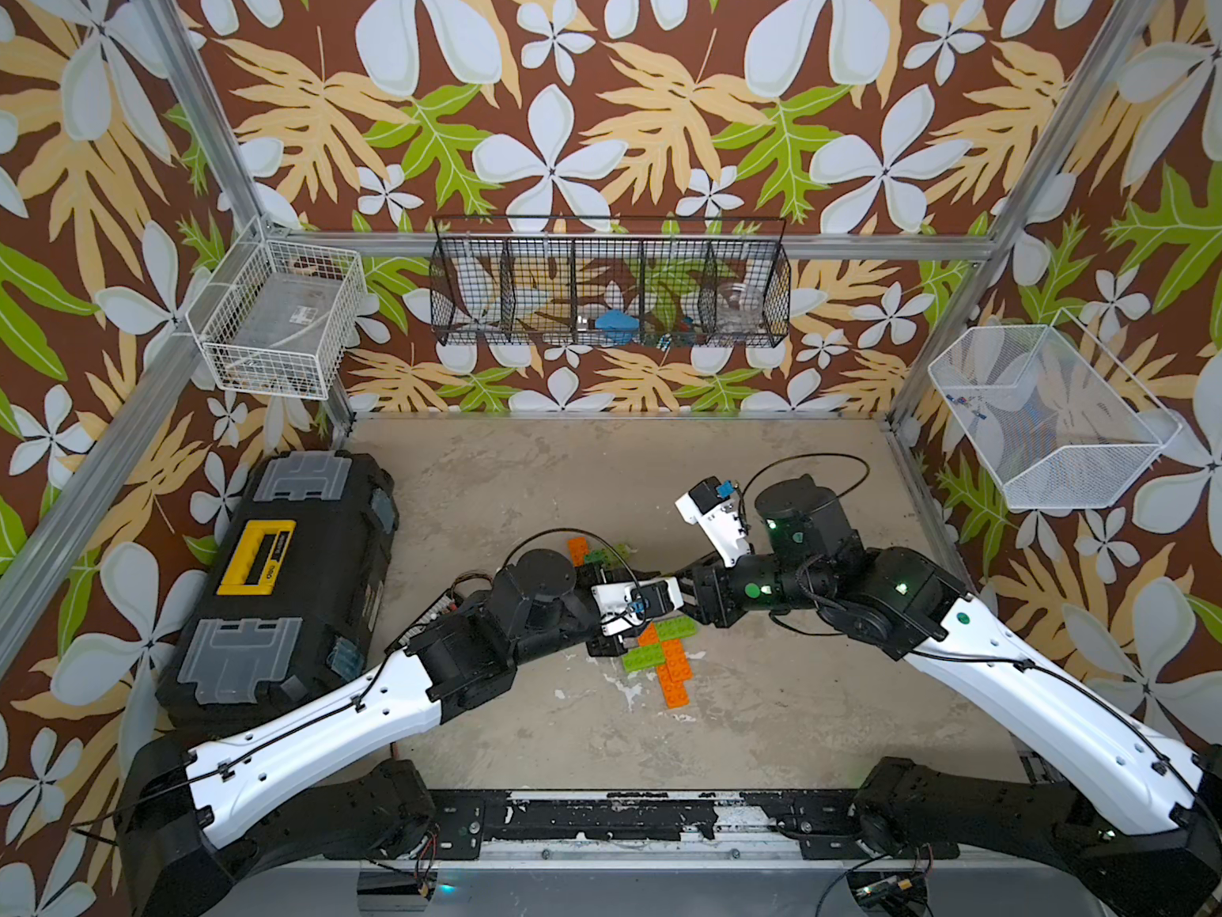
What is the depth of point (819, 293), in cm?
104.6
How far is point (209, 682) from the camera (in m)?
0.699
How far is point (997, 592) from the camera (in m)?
0.976
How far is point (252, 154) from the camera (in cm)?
85.4
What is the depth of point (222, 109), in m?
0.810
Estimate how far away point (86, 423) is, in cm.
62.8
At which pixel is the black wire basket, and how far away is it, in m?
(692, 282), 0.988 m
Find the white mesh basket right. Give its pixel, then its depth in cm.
(1031, 400), 89.4 cm
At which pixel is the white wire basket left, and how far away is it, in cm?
(274, 319), 86.7 cm
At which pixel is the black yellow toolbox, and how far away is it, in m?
(285, 620), 0.751 m
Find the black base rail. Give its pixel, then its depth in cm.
(826, 824), 75.5 cm
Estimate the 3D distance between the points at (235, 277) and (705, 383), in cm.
84.6
